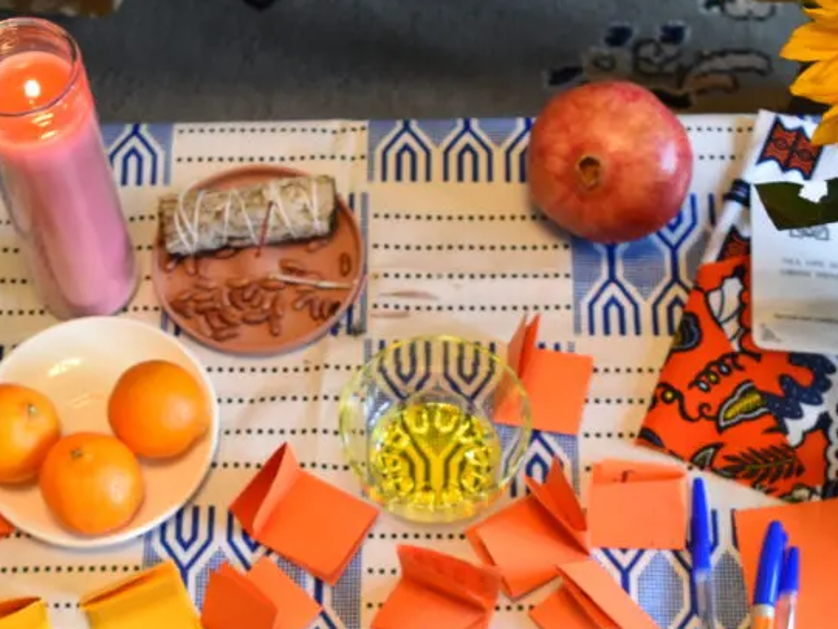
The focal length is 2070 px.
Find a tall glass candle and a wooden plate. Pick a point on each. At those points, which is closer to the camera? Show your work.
Tall glass candle: at (50, 163), depth ≈ 102.9 cm
Wooden plate: at (257, 285), depth ≈ 113.6 cm
Compare the depths: 102.9 < 113.6
Answer: tall glass candle
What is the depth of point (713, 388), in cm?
109.5
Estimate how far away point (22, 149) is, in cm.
101.8
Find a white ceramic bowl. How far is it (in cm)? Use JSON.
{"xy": [81, 409], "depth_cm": 110.4}
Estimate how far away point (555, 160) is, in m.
1.12
